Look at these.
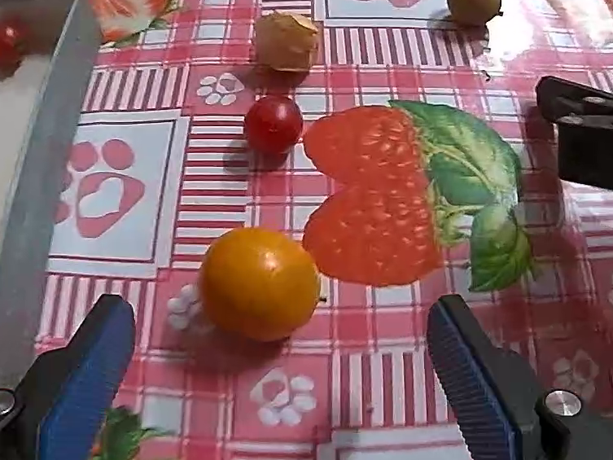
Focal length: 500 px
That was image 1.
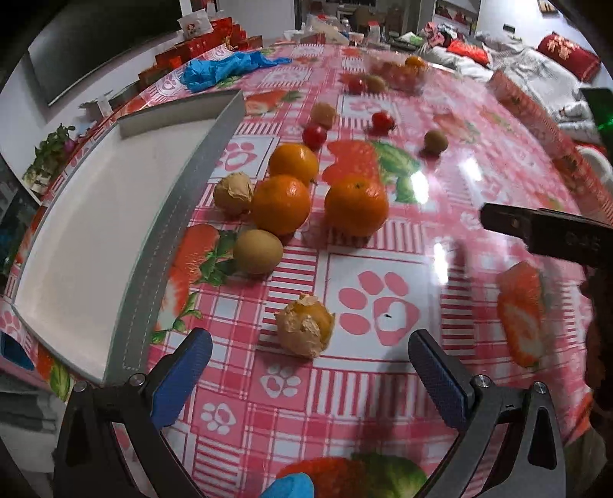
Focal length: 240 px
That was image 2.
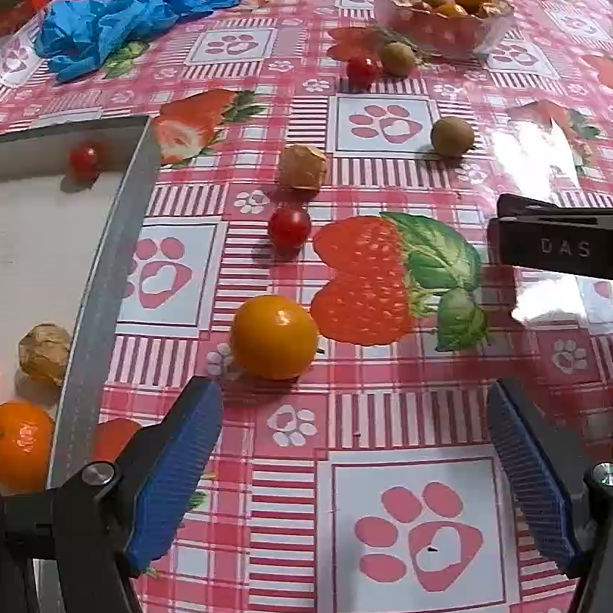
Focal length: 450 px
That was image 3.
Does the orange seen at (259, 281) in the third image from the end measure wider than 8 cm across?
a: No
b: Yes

a: No

